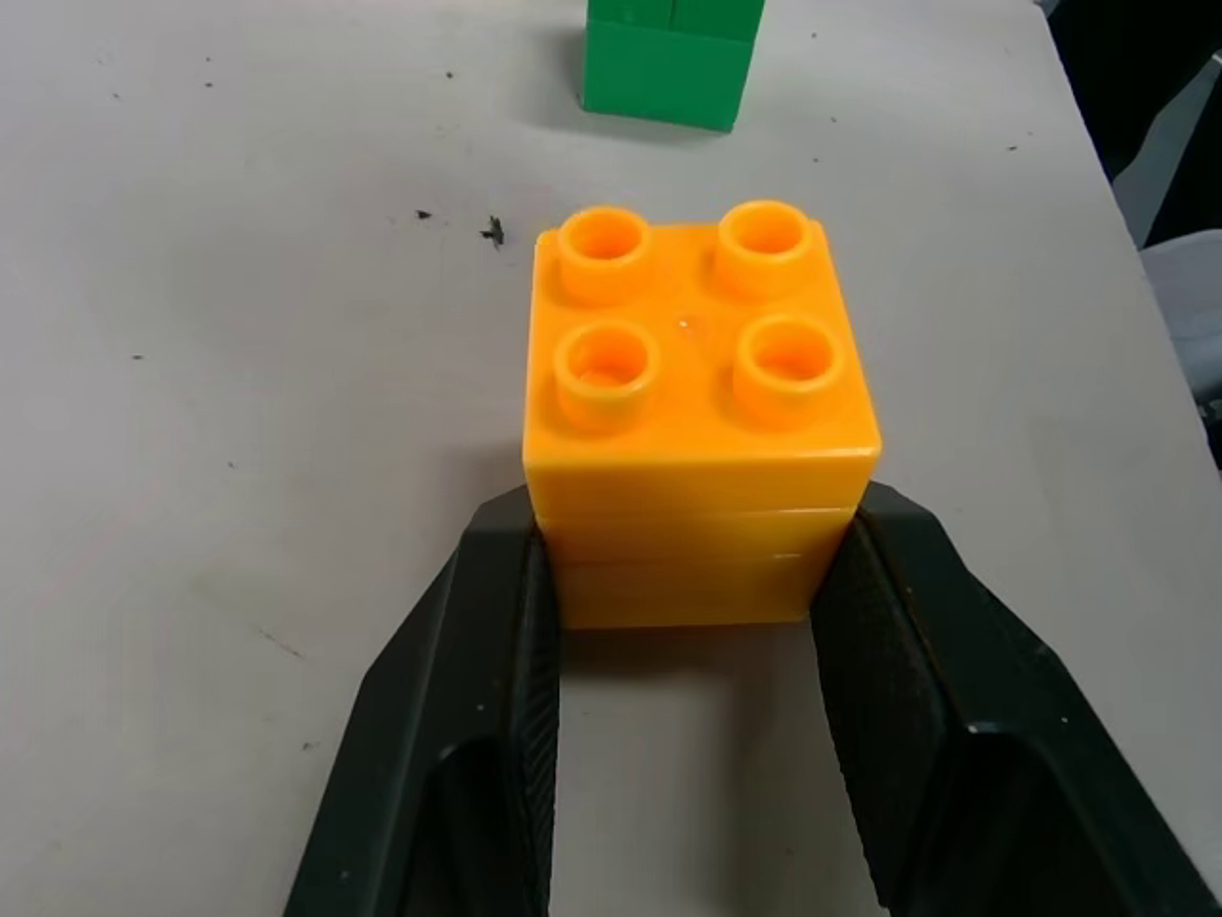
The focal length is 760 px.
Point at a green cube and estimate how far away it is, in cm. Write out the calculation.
Location: (680, 77)
Opposite edges: (585, 63), (743, 87)
Size in the image = √((743 − 585)² + (87 − 63)²) = 160 px
Real size ≈ 3.2 cm
Depth = focal length × real size / size in the image = 760 × 3.2 / 160 = 15.2 cm
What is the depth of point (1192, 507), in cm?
11.7
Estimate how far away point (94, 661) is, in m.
0.094
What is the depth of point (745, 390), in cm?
7.2
